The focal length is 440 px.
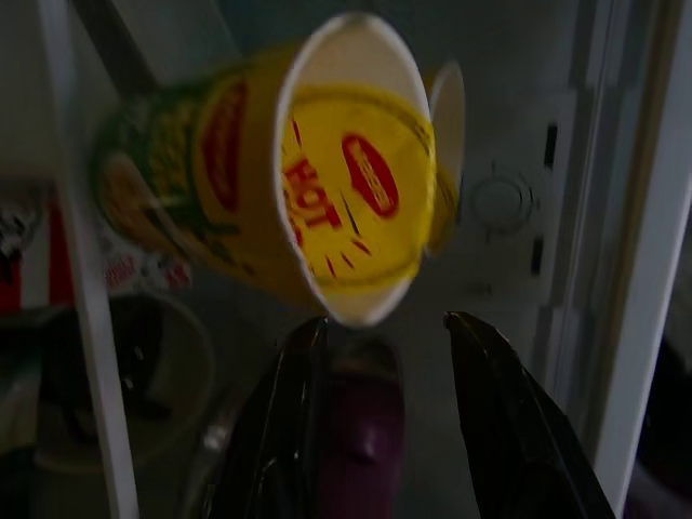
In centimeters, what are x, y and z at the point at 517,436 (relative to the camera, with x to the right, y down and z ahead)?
(2.8, 3.0, 7.2)

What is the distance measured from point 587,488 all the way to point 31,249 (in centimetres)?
35.5

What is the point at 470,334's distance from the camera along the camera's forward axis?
0.296 ft

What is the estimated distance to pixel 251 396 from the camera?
0.255ft

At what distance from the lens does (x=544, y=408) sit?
0.071 metres

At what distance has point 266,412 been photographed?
0.075 meters

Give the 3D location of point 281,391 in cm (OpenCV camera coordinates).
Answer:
(-1.1, 2.5, 7.9)

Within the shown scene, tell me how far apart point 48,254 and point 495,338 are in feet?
1.090

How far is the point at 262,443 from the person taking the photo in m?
0.070

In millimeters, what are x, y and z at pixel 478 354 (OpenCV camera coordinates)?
(26, 19, 84)

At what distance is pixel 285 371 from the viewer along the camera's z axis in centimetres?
8.2

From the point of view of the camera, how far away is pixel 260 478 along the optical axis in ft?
0.214

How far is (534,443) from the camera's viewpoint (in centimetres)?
7.0

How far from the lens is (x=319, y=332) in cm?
9.5
